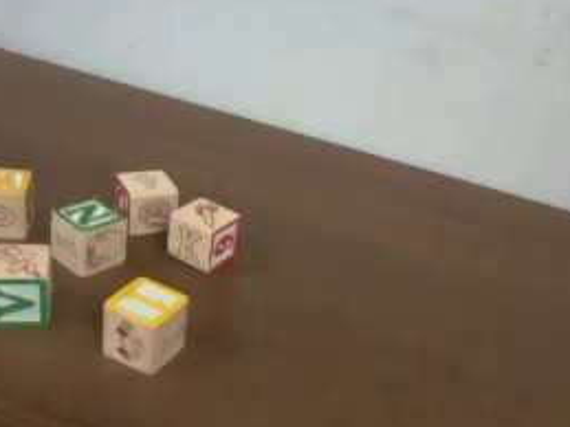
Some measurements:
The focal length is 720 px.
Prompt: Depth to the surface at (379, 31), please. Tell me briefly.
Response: About 60.1 cm from the camera.

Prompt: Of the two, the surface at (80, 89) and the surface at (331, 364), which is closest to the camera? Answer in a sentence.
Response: I'd say the surface at (331, 364).

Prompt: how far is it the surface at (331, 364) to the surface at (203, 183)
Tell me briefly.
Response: Somewhere around 20.8 cm.

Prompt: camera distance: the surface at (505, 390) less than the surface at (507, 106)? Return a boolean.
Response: true

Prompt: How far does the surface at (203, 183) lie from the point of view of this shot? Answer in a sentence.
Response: Its depth is about 53.8 cm.

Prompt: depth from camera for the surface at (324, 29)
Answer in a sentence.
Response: Its depth is about 61.6 cm.

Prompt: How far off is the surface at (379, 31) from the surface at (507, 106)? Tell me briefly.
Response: Roughly 12.5 cm.

